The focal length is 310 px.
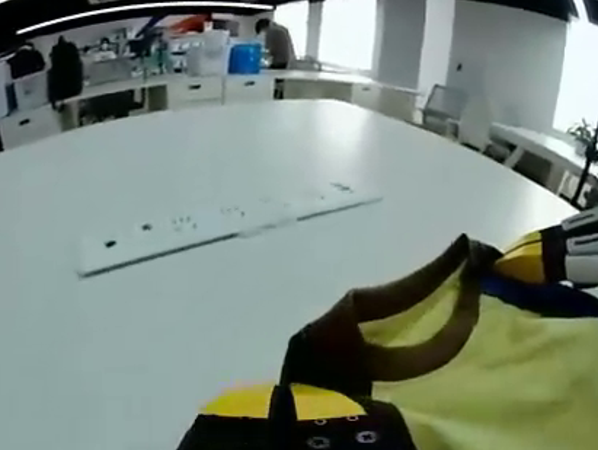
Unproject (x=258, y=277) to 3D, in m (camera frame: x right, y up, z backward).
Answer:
(-0.026, -0.033, -0.192)

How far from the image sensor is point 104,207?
0.254 metres

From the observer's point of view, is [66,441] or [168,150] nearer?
[66,441]

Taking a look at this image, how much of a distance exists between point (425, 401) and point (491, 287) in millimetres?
118

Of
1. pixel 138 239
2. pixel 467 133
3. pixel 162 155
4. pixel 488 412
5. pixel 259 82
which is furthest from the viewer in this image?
pixel 467 133

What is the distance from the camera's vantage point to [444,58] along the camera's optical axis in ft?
11.789

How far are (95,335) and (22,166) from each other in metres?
0.462

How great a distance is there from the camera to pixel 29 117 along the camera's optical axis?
123.6 cm

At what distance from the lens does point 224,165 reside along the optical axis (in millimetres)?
359

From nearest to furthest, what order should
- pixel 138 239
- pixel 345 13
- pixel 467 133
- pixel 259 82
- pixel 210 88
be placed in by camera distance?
pixel 138 239 → pixel 210 88 → pixel 259 82 → pixel 467 133 → pixel 345 13

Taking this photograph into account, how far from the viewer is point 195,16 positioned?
4914 mm

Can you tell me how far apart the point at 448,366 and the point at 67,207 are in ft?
1.147

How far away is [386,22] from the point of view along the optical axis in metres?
3.576

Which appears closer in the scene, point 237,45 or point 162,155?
point 162,155

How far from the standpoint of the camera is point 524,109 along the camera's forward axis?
330.4 centimetres

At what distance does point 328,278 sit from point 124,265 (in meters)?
0.140

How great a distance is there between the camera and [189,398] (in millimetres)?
115

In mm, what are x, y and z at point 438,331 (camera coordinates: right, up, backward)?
(81, -59, -157)

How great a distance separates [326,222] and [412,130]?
54.9 centimetres

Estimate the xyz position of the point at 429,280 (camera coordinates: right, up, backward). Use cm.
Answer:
(8.1, -3.3, -17.6)

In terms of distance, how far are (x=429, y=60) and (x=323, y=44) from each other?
229.6 cm

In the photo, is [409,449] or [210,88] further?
[210,88]

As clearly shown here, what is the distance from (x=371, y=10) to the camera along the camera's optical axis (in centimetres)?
410.6
